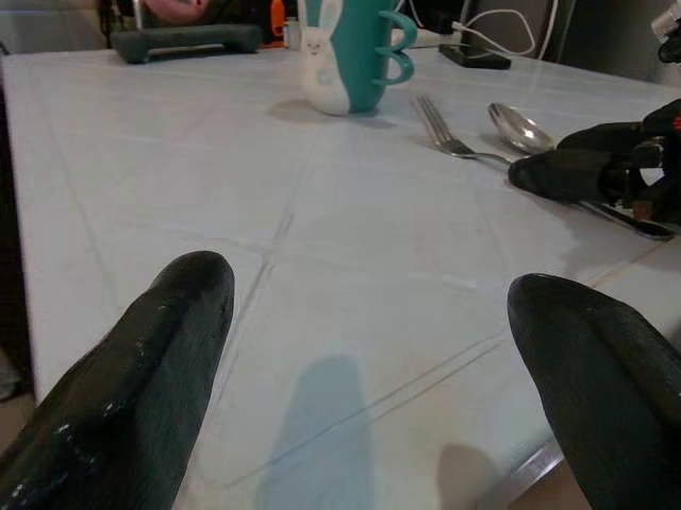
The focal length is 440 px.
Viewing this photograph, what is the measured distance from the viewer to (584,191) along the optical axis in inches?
9.71

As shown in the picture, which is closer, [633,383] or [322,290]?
[633,383]

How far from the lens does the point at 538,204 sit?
0.262 m

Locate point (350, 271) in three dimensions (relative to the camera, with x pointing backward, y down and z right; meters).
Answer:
(-0.197, 0.008, 0.002)

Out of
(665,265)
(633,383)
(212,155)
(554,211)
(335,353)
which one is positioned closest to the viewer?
(633,383)

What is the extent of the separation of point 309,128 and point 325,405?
0.271 meters

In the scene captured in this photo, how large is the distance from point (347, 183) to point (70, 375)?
22.6cm

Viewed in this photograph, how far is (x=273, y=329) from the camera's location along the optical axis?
16.3 centimetres

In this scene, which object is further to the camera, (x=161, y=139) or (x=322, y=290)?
(x=161, y=139)

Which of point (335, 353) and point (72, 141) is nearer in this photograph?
point (335, 353)

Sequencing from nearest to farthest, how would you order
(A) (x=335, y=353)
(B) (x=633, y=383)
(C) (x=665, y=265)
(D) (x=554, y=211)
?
(B) (x=633, y=383) → (A) (x=335, y=353) → (C) (x=665, y=265) → (D) (x=554, y=211)

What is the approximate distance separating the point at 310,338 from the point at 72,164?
0.222 metres

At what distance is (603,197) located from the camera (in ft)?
0.788

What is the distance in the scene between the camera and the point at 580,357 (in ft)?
0.243

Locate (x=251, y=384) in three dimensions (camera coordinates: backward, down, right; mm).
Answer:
(-142, 43, -31)

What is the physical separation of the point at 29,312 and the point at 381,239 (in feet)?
0.504

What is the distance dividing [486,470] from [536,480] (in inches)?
0.88

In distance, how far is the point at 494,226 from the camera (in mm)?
237

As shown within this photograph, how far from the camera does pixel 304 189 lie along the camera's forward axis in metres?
0.263

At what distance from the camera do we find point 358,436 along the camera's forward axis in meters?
0.129

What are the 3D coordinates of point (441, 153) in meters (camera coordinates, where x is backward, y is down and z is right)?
(-0.325, -0.075, 0.071)

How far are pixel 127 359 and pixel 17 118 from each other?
397 mm

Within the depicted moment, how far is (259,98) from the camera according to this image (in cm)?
43.6
